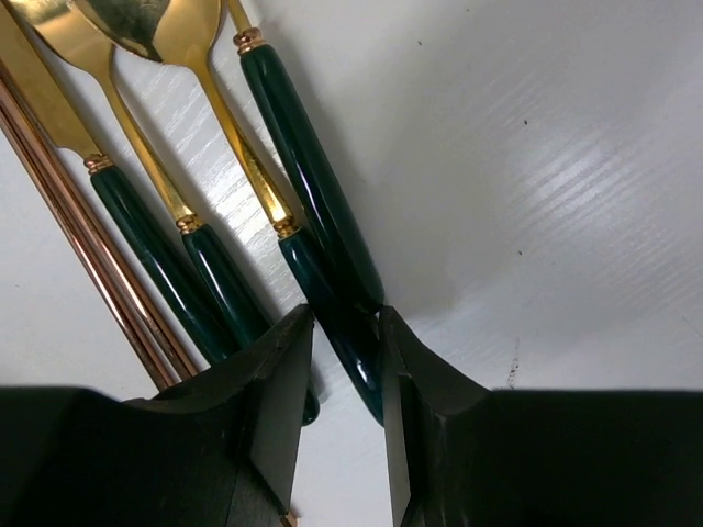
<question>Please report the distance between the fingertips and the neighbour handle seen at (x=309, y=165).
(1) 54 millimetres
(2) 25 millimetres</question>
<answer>1</answer>
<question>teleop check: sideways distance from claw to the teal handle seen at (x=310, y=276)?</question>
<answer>left 10 millimetres</answer>
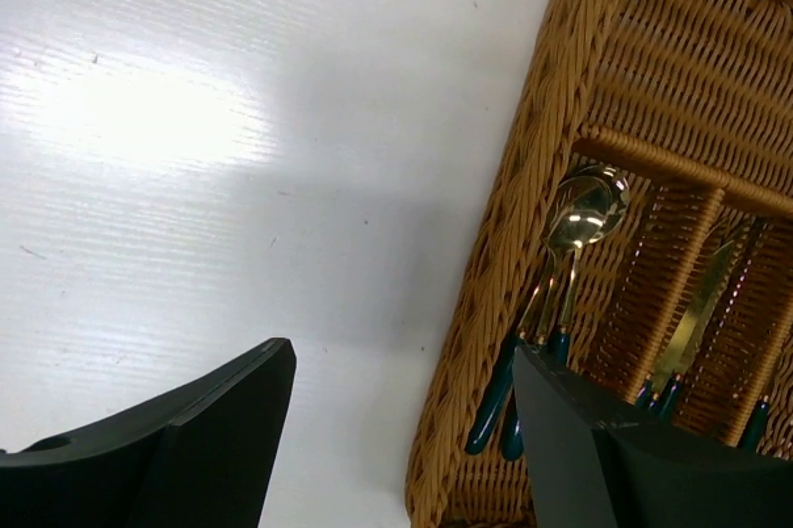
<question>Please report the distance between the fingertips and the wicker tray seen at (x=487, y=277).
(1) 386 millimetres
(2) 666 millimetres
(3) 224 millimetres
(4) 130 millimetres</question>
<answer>4</answer>
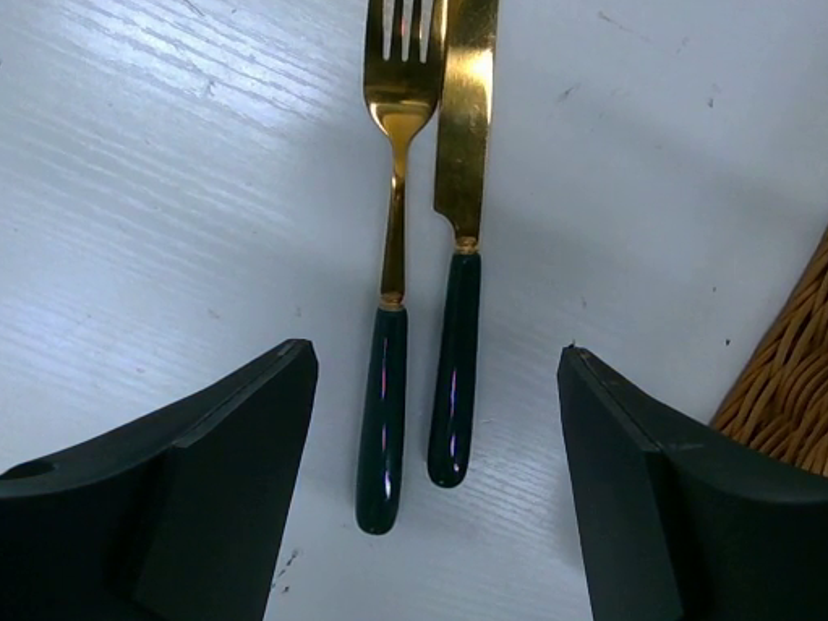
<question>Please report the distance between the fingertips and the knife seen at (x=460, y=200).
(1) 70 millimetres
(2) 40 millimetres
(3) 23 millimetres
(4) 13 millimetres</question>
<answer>1</answer>
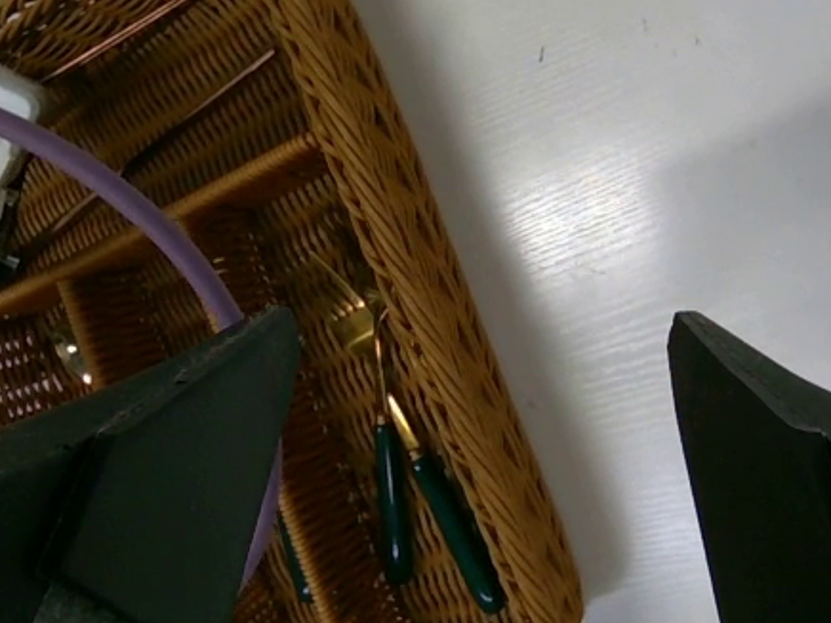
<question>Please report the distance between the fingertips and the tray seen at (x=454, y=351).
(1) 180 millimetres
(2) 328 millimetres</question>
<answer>1</answer>
